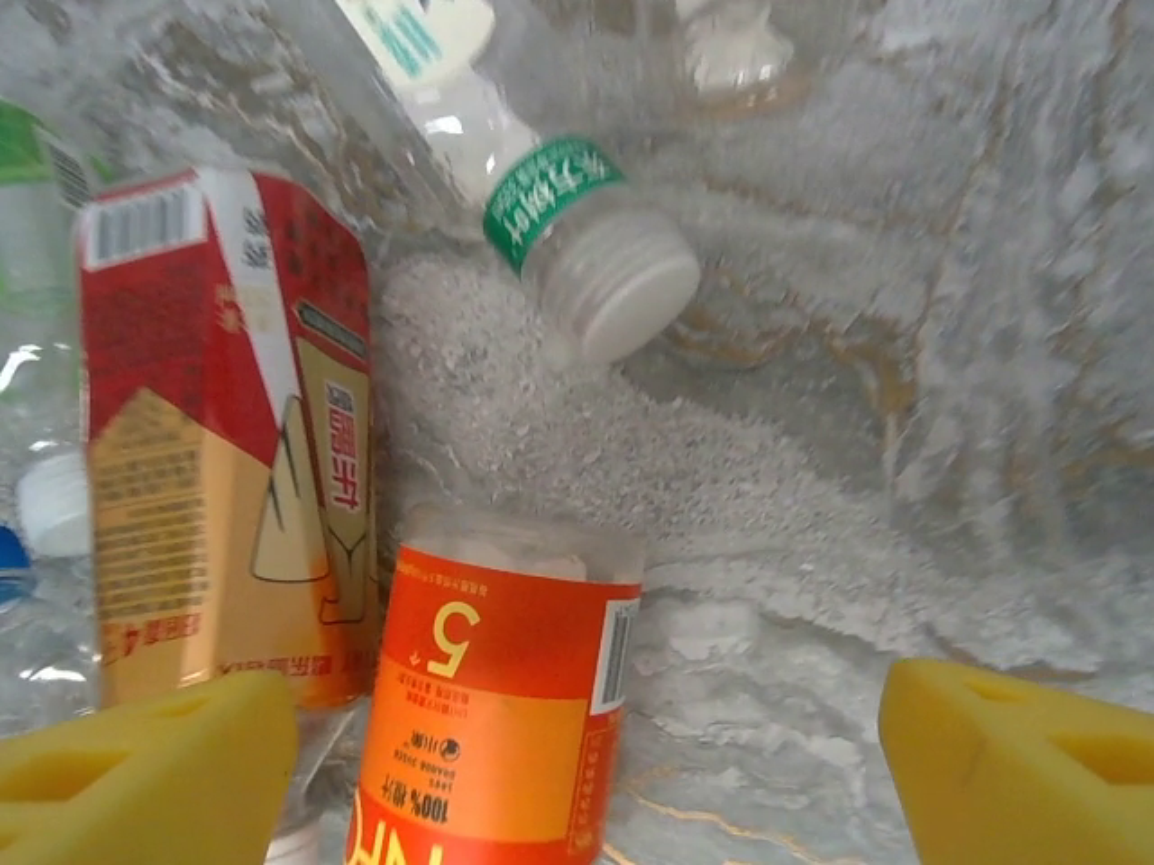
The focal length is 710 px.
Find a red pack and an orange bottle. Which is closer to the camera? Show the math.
Red pack: at (219, 453), depth ~ 16.0 cm
Orange bottle: at (507, 705), depth ~ 13.9 cm
Depths: 13.9 < 16.0
Closer: orange bottle
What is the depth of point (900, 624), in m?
0.182
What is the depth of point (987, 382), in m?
0.190
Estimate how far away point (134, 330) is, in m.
0.170
